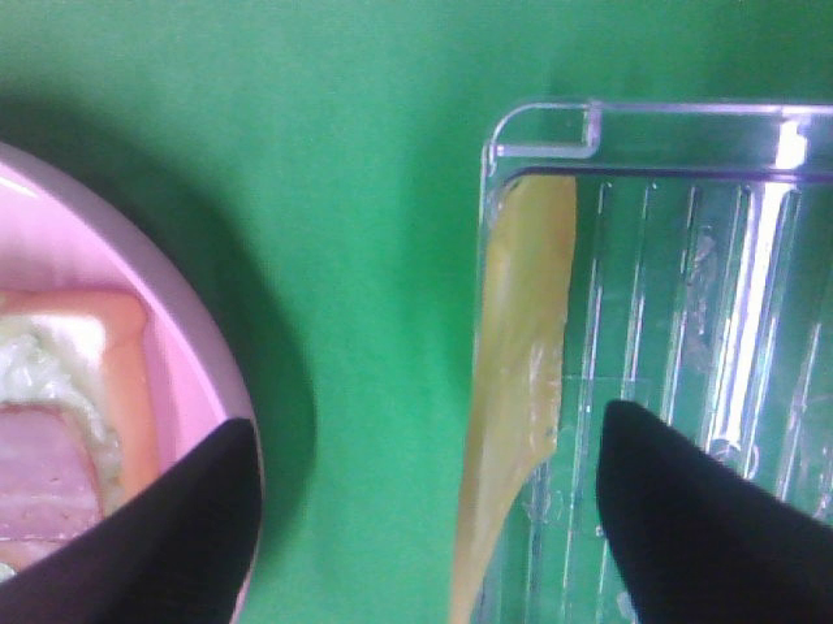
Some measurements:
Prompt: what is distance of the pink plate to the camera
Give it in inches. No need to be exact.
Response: 8

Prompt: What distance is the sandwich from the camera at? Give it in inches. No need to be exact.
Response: 7

